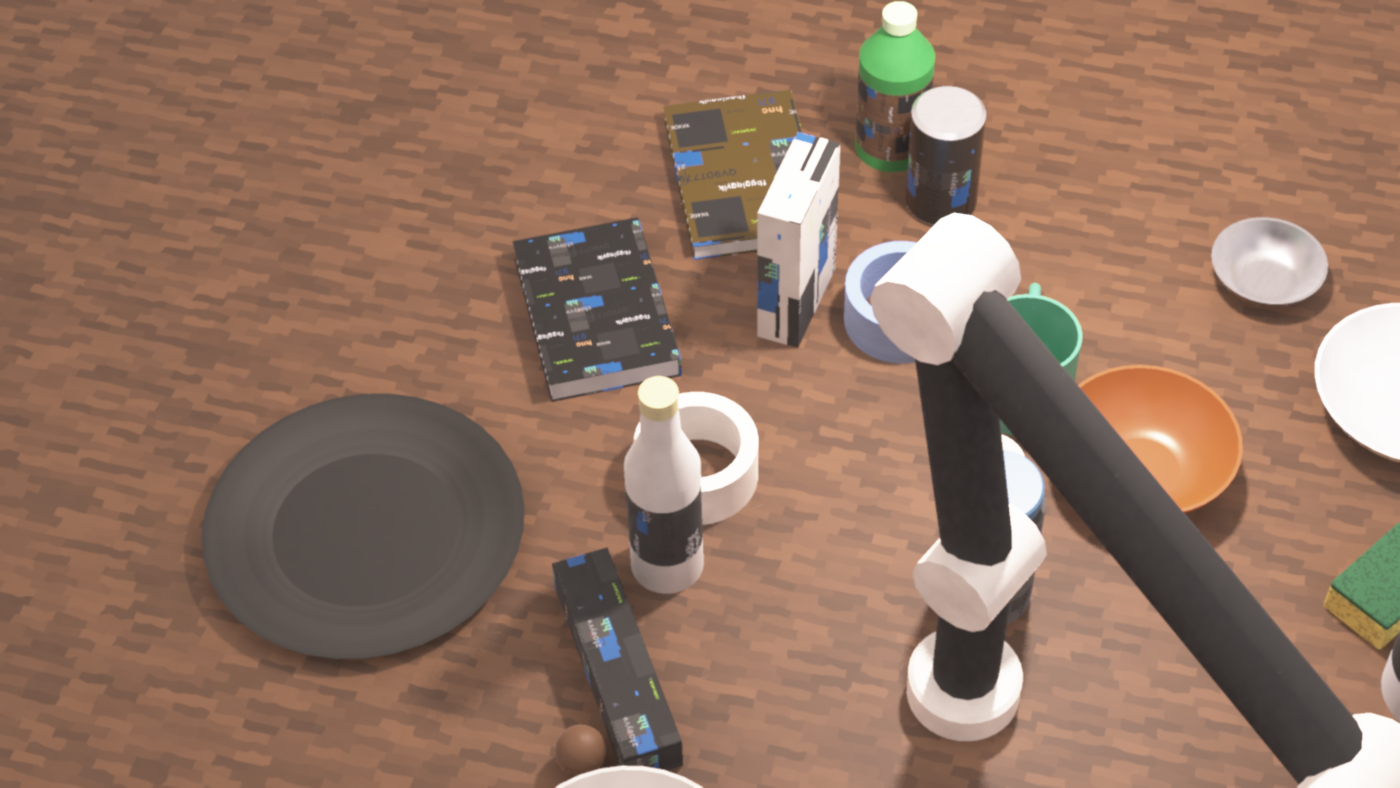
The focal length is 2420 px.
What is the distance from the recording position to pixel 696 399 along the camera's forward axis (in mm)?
2049

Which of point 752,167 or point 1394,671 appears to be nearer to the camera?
point 1394,671

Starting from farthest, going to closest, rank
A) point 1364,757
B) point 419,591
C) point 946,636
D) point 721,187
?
point 721,187 > point 419,591 > point 946,636 > point 1364,757

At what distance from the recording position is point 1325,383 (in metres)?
2.072

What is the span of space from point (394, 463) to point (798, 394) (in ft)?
1.163

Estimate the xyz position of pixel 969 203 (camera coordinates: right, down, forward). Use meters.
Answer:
(0.246, -0.174, 2.212)

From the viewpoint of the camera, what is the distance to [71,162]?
7.538 feet

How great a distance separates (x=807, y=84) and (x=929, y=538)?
1.770ft

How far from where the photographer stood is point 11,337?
2167mm

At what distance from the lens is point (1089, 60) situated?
2356 mm

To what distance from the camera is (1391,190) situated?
224.4cm

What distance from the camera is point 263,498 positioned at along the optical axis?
204.3 cm

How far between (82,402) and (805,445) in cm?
63.4

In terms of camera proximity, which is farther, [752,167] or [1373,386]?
[752,167]

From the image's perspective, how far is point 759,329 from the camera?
2.142 meters

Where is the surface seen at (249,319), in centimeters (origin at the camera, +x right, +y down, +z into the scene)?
(-40.5, -6.7, 217.5)

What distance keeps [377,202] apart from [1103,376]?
69.4 cm
